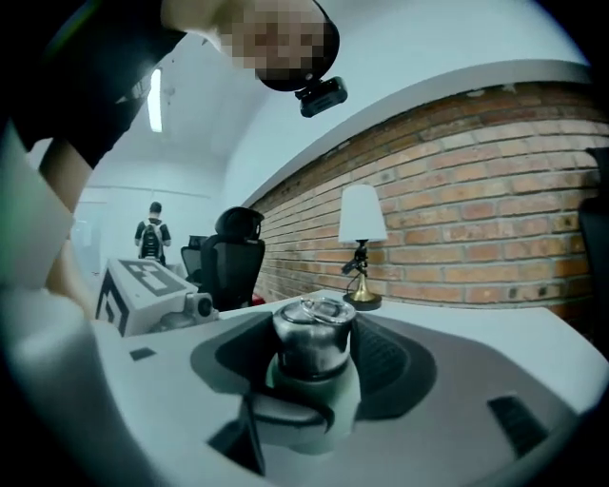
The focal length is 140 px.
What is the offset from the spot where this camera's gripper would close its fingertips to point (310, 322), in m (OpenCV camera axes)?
(0.008, 0.000, -0.021)

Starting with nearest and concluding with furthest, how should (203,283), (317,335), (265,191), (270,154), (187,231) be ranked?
(317,335) → (203,283) → (270,154) → (265,191) → (187,231)

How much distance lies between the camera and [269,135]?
100.3 cm

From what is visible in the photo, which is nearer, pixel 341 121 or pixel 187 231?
pixel 341 121

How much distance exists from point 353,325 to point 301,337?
1.47 inches

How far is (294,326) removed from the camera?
0.09 meters

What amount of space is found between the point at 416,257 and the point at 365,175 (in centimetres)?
37.1

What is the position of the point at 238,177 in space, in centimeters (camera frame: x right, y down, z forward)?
(-89.1, -81.3, 163.6)

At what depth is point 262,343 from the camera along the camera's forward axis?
80 millimetres

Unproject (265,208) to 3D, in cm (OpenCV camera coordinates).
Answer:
(-39.3, -29.4, 125.5)

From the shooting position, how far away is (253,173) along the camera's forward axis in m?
1.19

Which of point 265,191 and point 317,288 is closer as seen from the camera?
point 317,288

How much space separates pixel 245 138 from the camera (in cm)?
170.7

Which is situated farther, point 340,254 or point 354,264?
point 340,254

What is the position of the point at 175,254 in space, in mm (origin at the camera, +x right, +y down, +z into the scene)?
(-2505, 251, 2135)

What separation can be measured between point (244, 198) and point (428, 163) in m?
1.45

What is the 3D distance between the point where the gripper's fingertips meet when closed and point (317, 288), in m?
0.64

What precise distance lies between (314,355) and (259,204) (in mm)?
1449

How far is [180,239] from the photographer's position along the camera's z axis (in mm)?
2226

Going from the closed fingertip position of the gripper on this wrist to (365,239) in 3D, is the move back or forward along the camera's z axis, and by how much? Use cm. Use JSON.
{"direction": "forward", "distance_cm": 27.7}

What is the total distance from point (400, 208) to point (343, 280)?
36.5cm

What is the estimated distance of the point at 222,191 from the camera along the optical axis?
2697mm

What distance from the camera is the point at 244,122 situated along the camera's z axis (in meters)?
1.95

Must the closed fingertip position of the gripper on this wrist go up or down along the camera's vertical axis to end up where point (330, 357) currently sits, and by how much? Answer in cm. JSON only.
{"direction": "down", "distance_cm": 2.6}

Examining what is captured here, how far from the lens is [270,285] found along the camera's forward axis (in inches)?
43.23

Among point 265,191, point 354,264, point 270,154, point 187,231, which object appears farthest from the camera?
point 187,231

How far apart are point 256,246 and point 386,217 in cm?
68.6
